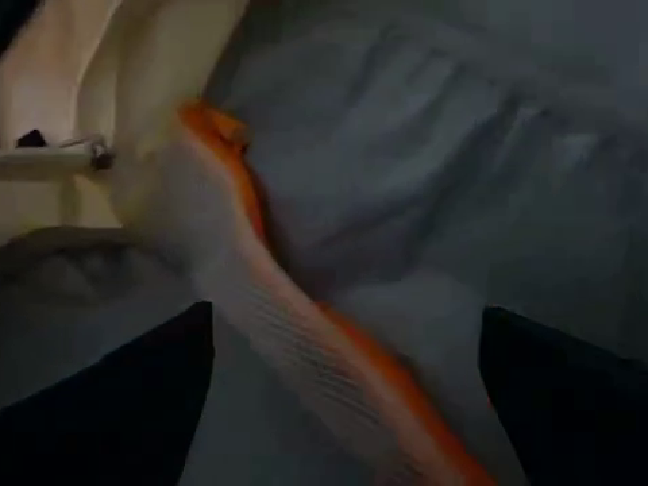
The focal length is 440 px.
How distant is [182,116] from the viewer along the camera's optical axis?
269mm

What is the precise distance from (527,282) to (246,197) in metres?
0.142

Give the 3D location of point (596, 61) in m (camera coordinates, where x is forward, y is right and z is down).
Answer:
(0.168, 0.100, -0.067)

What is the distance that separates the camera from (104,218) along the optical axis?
287 millimetres

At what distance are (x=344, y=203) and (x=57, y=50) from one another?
358 mm

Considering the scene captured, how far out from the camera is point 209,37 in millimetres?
271

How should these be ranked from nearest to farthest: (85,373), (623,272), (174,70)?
(85,373)
(623,272)
(174,70)

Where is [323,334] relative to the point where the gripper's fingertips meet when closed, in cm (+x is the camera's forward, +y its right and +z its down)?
(8.3, -0.4, 2.0)

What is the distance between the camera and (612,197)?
0.159 meters

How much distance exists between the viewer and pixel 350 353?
18.4cm

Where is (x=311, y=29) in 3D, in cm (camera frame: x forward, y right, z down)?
(23.8, -0.7, -11.6)

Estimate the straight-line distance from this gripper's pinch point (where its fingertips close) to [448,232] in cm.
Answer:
9.3

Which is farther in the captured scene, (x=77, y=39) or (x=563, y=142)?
(x=77, y=39)

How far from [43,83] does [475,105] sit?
0.409m

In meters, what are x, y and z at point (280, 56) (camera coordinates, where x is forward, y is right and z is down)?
(0.248, -0.025, -0.106)

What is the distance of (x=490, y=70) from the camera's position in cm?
18.5

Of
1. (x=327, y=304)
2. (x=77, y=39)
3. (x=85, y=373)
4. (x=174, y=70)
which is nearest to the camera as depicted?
(x=85, y=373)

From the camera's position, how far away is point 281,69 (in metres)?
0.246

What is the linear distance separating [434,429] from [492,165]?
10.6cm

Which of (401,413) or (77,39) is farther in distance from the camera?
(77,39)

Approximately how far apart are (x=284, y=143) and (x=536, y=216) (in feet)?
0.429

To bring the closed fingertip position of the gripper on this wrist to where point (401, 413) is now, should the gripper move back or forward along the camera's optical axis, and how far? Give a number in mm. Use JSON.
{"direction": "forward", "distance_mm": 60}

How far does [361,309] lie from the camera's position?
200 mm

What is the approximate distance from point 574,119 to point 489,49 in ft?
0.152

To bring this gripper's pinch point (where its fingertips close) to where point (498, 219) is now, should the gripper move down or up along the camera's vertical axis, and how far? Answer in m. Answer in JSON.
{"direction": "up", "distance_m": 0.029}

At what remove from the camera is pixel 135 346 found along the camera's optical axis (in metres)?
0.076

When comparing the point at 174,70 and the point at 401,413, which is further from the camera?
the point at 174,70
